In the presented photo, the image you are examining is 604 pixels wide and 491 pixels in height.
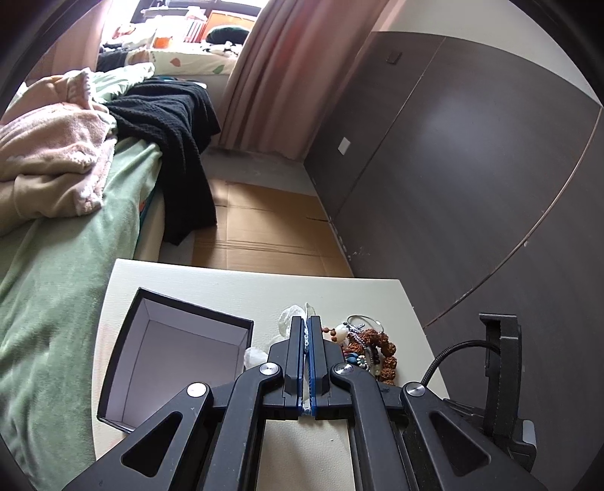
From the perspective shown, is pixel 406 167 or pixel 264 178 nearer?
pixel 406 167

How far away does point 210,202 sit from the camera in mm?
775

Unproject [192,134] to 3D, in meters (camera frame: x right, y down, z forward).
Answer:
(-0.457, -0.525, 0.770)

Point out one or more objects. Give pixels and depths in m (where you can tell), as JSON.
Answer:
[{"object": "sheer white organza pouch", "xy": [286, 318]}, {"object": "open black box", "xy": [177, 359], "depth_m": 0.180}, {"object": "dark wardrobe wall", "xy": [453, 170], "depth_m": 0.594}]

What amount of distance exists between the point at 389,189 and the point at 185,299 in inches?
34.05

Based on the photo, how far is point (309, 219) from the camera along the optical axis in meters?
1.198

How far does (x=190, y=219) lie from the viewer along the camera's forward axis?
75.0 centimetres

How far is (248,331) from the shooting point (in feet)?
0.582

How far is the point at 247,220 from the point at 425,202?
73.7cm

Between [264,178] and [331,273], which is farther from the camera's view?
[264,178]

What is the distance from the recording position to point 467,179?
0.549 meters

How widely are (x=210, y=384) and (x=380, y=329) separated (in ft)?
0.753

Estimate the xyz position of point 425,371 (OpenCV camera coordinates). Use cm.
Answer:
(17.6, 15.7, 27.8)

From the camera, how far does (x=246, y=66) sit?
914 mm

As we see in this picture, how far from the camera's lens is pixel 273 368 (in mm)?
81

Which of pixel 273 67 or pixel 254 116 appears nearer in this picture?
pixel 273 67

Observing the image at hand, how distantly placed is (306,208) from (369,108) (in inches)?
25.73

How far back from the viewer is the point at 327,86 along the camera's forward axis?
110.6cm
